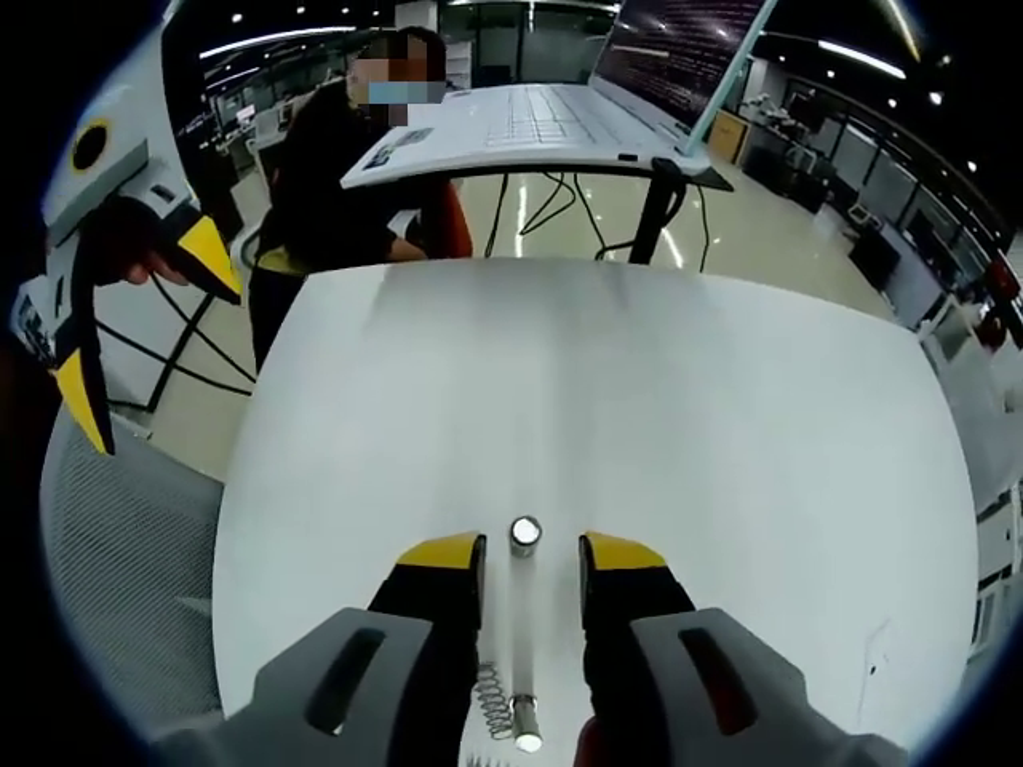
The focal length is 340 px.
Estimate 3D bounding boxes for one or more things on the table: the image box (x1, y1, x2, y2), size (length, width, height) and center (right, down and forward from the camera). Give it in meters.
- metal cylinder: [508, 516, 542, 558]; [0.015, 0.014, 0.058]; [0.006, 0.082, 0.162] m

